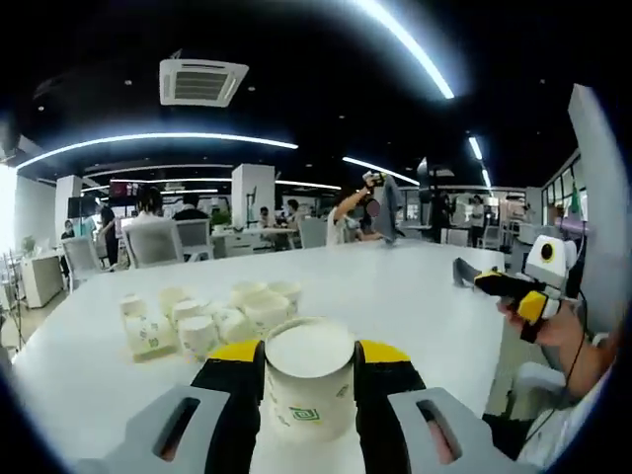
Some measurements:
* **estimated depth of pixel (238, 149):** 396 cm
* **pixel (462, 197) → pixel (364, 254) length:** 480 cm
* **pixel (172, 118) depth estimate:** 226 cm
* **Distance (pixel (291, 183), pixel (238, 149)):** 159 cm
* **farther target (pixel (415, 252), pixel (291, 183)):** pixel (291, 183)
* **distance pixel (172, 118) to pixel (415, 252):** 371 cm
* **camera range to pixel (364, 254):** 117 cm
